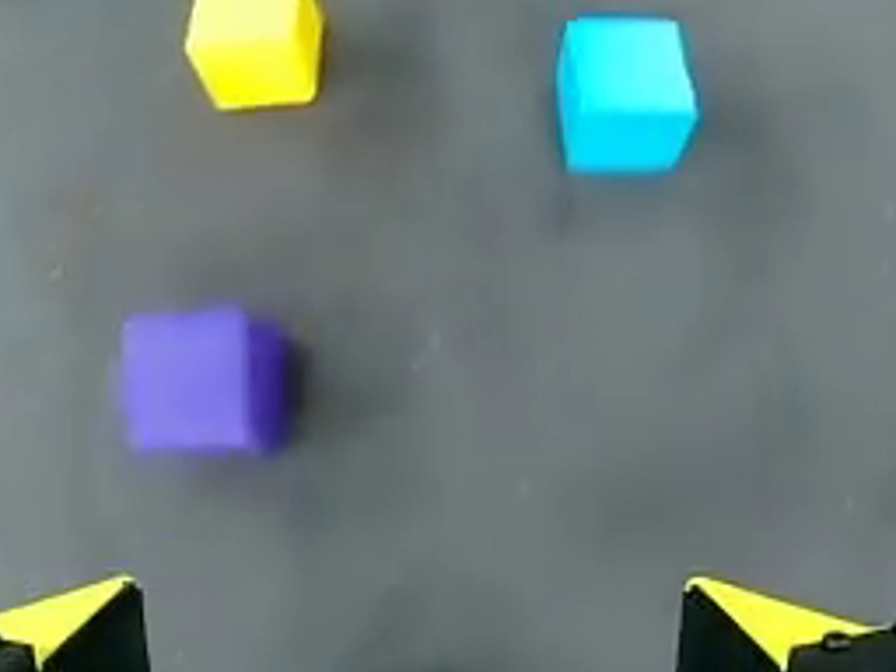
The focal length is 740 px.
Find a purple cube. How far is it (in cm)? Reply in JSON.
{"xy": [201, 372], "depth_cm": 15.6}
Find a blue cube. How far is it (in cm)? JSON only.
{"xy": [621, 68], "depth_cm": 17.2}
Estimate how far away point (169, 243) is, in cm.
19.8
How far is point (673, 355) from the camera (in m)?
0.182
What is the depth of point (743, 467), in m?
0.174
